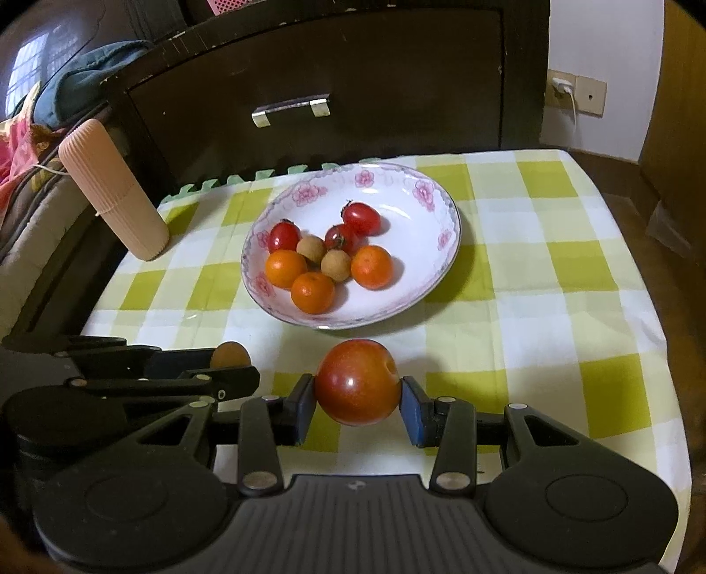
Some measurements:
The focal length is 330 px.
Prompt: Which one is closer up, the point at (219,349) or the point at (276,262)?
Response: The point at (219,349).

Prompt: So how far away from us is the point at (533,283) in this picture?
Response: Roughly 23.6 centimetres.

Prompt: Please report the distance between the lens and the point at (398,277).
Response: Roughly 25.9 centimetres.

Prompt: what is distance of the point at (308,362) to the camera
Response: Roughly 24.5 centimetres.

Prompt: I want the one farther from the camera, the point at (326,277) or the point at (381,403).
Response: The point at (326,277).

